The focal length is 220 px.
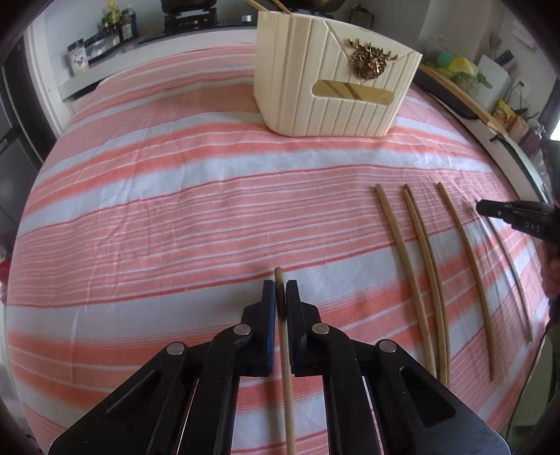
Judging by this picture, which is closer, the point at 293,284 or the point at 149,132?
the point at 293,284

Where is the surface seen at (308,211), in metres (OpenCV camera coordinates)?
(0.023, -0.015, 0.161)

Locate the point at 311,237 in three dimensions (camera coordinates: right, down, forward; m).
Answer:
(0.023, 0.004, 0.151)

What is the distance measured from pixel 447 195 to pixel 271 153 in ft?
0.67

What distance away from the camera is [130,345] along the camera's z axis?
99 mm

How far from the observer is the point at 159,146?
7.12 inches

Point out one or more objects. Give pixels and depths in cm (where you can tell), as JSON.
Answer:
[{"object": "desk", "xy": [175, 216], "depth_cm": 14.7}, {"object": "cream holder", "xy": [332, 87], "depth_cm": 16.2}, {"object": "gold wreath badge", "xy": [369, 61], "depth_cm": 13.5}, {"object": "chopstick", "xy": [285, 354]}]

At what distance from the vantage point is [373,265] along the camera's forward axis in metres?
0.14

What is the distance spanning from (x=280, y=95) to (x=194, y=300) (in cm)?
18.2

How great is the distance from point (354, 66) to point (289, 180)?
0.12 metres

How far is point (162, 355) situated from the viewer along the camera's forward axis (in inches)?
2.39

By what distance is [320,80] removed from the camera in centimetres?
15.5

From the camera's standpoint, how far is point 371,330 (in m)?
0.12

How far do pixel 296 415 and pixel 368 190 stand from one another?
0.18m

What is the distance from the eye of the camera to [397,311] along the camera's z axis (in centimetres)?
12.9

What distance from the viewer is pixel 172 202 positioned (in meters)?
0.15

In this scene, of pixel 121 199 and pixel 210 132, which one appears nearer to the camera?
pixel 121 199

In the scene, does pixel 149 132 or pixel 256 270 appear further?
pixel 149 132
